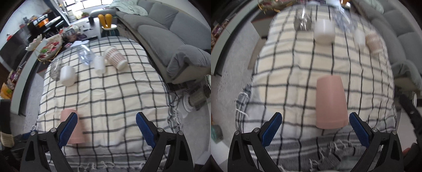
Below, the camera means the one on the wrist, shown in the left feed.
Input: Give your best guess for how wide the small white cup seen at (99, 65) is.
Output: 4.4 cm
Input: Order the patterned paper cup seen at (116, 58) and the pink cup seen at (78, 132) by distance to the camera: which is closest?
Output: the pink cup
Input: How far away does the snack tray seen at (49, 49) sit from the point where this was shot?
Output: 54.0 cm
